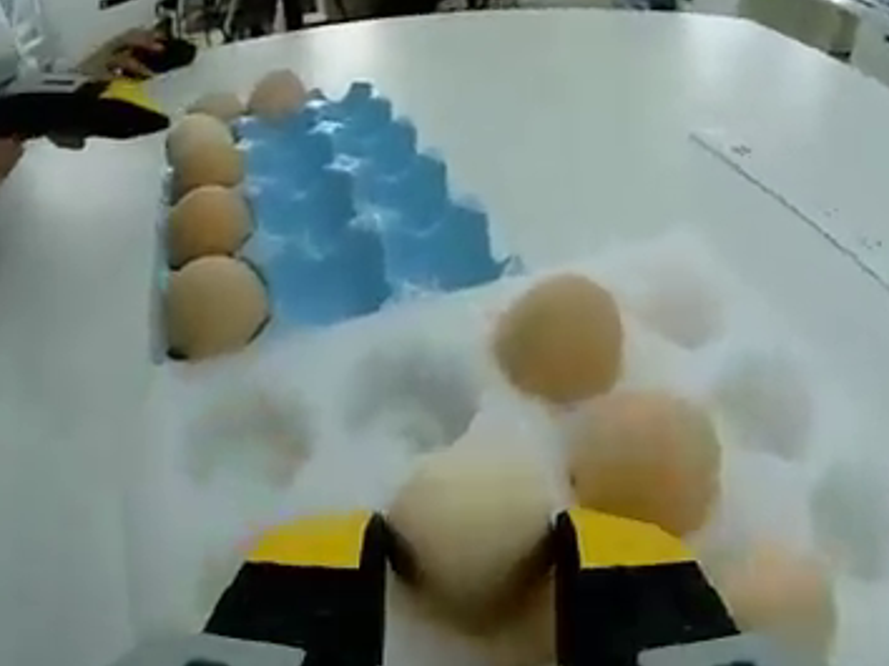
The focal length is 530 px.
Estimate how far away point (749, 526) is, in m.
0.118
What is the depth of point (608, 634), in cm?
6.1
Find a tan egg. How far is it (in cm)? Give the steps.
Pixel: (556, 338)
Edges: (497, 361), (619, 321)
Span in pixels = √((619 - 497)² + (361 - 321)²) = 128 px
True span ≈ 4.0 cm
Distance = focal length × true span / span in pixels = 530 × 4.0 / 128 = 16.6 cm
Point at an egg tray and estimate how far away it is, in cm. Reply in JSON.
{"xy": [312, 423], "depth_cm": 14.8}
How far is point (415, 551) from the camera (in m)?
0.100
